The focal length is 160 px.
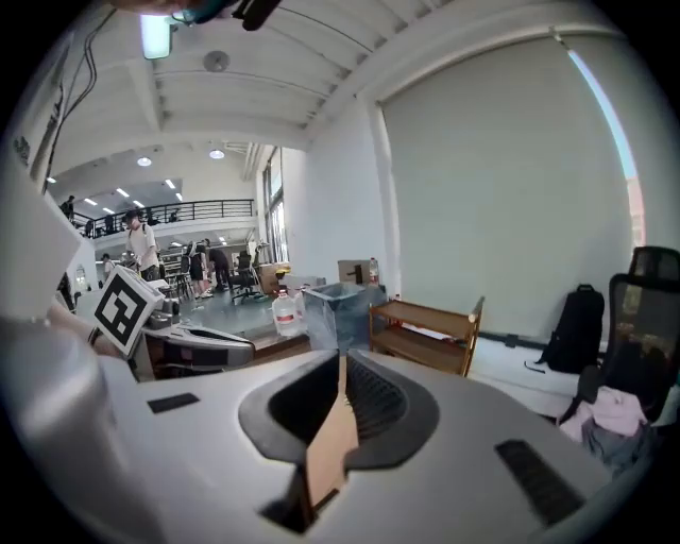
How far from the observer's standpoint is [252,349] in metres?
0.171

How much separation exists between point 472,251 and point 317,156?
2204mm

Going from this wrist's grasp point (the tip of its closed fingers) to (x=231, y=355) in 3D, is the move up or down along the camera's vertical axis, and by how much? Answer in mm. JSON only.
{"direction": "down", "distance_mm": 42}

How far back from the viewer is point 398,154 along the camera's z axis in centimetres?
123.6

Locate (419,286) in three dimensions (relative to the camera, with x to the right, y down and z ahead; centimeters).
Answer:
(67.2, 12.7, 131.8)

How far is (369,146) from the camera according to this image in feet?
4.085

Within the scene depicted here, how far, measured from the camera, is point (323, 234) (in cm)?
210.7

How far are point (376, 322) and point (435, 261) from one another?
2.231 ft

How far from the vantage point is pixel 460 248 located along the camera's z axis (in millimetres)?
1003

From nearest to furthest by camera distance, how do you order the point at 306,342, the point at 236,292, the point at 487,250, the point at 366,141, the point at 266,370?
1. the point at 266,370
2. the point at 487,250
3. the point at 366,141
4. the point at 306,342
5. the point at 236,292

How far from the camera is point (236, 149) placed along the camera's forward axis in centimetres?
495.4

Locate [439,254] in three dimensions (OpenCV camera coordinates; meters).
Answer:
(0.761, -0.136, 1.141)

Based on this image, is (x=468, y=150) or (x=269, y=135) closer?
(x=468, y=150)

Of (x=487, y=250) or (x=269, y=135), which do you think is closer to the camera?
(x=487, y=250)

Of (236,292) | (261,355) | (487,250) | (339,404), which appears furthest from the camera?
(236,292)

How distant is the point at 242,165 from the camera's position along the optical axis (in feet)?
19.434

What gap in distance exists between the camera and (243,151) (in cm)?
523.7

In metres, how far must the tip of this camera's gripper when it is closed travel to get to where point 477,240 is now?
1.259

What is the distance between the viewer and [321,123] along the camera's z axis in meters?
1.692

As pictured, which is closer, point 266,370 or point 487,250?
point 266,370

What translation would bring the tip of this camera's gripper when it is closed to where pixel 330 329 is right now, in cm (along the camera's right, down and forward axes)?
(-7.3, 36.0, 99.1)

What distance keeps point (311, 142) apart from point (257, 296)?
3126 millimetres

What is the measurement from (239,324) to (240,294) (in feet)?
5.129

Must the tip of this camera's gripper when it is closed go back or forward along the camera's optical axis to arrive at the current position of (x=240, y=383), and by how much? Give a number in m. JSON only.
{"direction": "back", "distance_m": 0.049}

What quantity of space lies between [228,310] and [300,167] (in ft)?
9.483

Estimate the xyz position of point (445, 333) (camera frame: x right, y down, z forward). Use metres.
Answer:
(0.550, 0.326, 0.736)

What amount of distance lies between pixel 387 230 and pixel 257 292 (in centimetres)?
326.6
